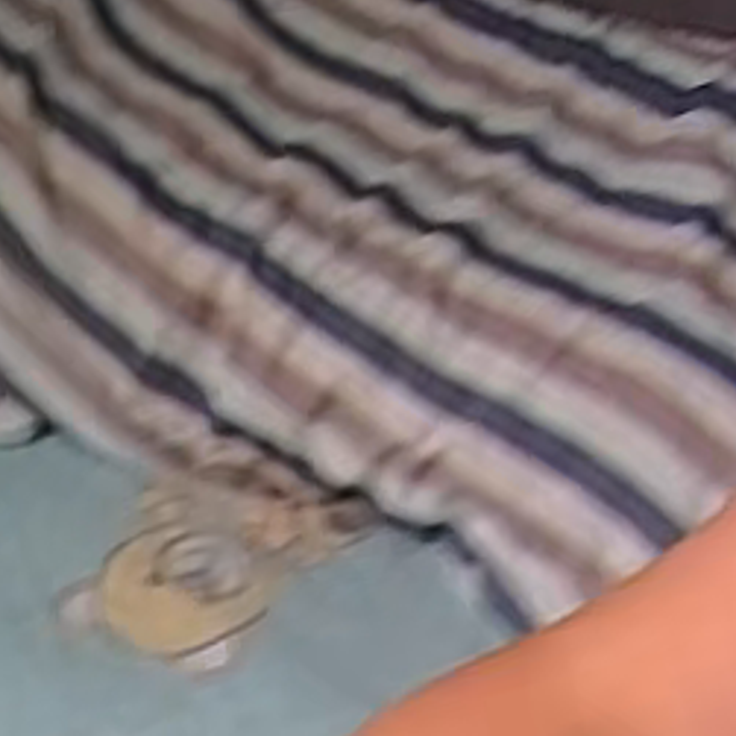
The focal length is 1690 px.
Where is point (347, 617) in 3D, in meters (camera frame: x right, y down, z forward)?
(-0.009, 0.101, 0.704)

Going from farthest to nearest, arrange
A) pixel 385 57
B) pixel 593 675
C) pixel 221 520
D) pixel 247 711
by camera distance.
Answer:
pixel 385 57 → pixel 221 520 → pixel 247 711 → pixel 593 675

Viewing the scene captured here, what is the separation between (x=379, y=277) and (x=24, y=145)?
0.20 metres

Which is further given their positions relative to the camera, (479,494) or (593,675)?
(479,494)

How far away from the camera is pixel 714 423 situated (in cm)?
66.6

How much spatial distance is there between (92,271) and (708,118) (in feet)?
0.98

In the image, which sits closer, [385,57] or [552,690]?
[552,690]

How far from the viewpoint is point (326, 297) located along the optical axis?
747 mm

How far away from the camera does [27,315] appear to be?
799 mm

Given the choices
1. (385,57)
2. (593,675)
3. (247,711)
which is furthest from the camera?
(385,57)

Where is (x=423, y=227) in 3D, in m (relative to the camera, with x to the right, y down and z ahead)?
(0.025, -0.064, 0.772)

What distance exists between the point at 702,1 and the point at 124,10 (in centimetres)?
33.3

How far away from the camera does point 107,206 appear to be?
0.80 meters

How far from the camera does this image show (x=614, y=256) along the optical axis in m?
0.74

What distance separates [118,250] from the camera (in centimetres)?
79.3

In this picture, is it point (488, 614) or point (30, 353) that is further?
point (30, 353)

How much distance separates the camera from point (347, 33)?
895 millimetres

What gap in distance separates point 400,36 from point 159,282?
206 millimetres

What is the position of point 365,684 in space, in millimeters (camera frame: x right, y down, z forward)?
(-1, 124, 681)

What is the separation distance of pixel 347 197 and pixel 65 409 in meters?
0.17

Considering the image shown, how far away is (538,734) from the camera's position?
0.38 metres

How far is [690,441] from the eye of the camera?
0.66 m

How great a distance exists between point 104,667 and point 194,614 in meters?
0.04
